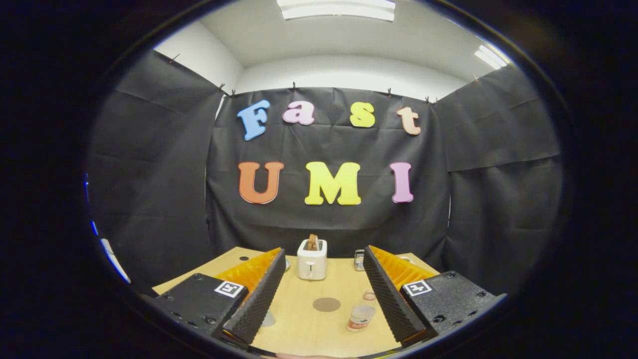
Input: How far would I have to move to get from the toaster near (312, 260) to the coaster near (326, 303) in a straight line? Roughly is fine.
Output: 0.21 metres
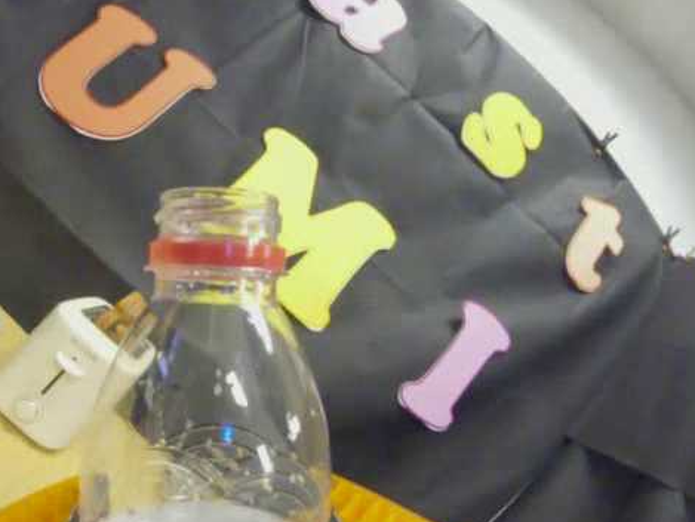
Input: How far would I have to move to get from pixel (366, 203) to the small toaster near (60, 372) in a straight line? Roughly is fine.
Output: 0.71 metres
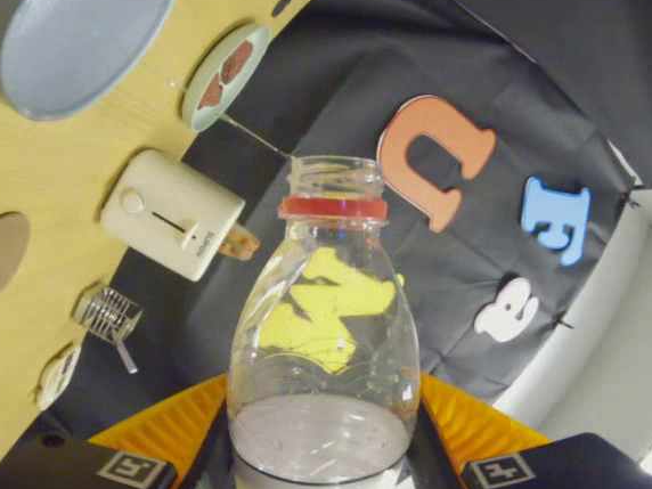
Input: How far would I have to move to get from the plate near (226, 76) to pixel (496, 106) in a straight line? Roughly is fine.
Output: 0.74 metres
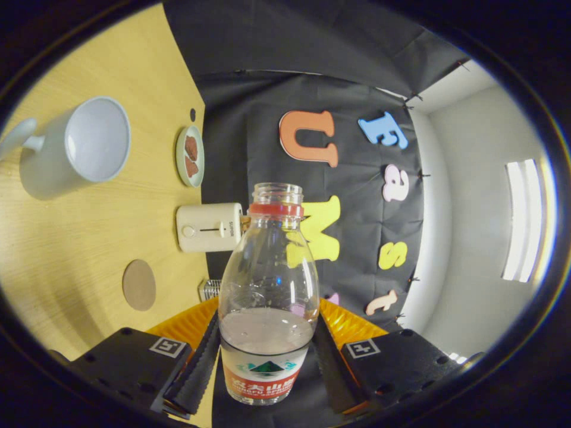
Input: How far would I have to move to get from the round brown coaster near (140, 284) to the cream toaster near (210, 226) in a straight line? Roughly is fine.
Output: 0.22 metres
